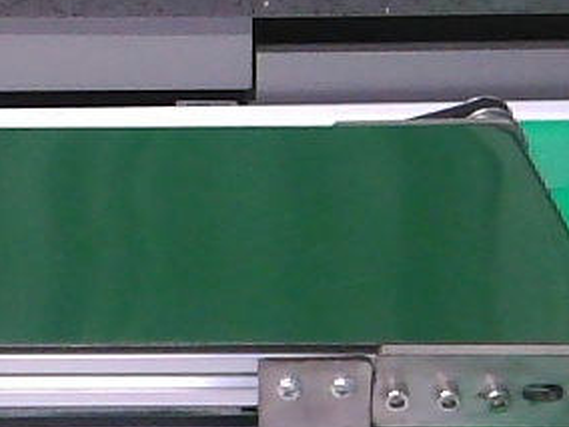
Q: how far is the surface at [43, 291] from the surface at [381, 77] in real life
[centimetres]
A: 34
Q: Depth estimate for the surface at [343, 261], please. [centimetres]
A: 32
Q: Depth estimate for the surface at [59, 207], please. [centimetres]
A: 35
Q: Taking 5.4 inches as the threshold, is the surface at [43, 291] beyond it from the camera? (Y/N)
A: Y
